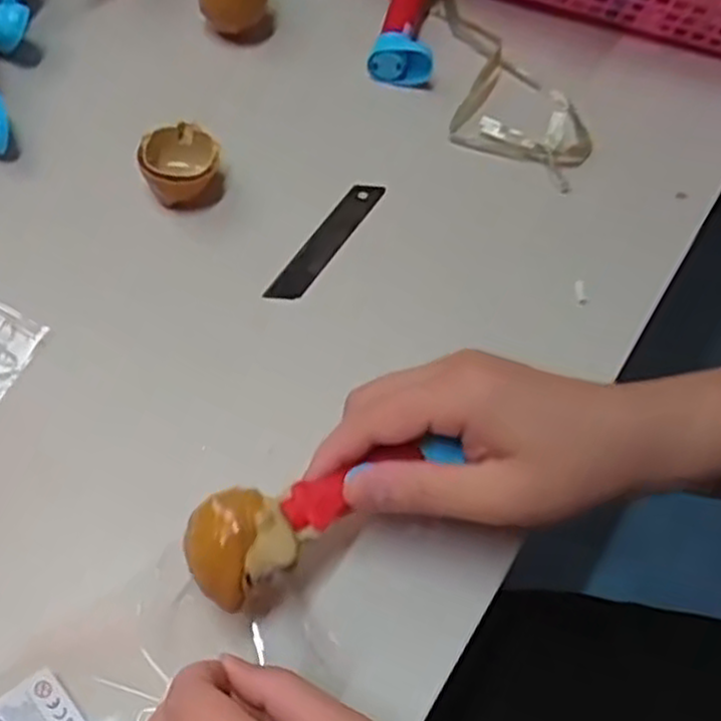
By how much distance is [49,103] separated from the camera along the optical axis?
1.556 feet

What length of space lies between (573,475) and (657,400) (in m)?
0.055

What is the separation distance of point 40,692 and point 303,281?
244mm

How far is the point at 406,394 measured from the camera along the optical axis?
318mm

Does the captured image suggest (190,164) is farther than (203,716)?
Yes

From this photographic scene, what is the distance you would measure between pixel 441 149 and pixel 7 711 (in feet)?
1.309

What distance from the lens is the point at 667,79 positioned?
582 millimetres

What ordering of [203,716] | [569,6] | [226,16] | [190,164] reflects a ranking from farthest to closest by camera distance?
[569,6] > [226,16] > [190,164] > [203,716]

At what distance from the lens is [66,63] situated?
48.9cm

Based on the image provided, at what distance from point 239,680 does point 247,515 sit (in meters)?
0.063

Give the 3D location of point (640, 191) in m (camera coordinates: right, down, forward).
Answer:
(0.154, -0.091, 0.516)

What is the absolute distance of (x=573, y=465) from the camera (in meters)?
0.301

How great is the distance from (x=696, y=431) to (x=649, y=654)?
237 mm

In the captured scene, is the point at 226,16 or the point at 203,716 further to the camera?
the point at 226,16

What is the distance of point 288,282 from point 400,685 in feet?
0.705

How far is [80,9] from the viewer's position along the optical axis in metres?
0.515

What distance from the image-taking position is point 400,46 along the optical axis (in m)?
0.506

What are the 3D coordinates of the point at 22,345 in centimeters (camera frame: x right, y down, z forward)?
(-17.3, -0.8, 37.5)

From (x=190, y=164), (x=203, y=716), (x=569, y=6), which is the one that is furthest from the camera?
(x=569, y=6)

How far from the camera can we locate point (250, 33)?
0.523 meters

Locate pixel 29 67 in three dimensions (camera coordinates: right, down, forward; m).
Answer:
(-0.209, -0.180, 0.486)

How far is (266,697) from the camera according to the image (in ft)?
0.857
